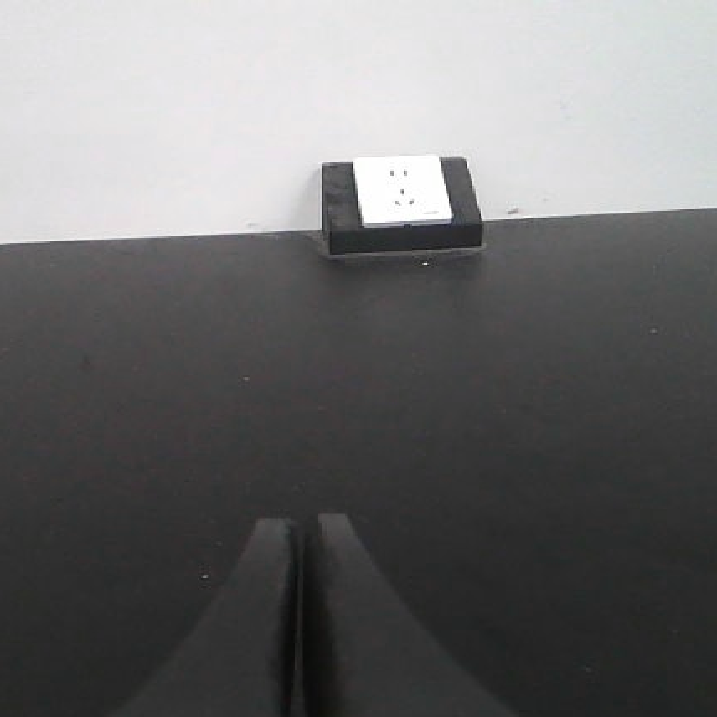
Depth to the wall socket, please. Measure in mm. Format: JSON
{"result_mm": 809}
Compared to 200 millimetres, is the wall socket wider? Format: JSON
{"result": false}
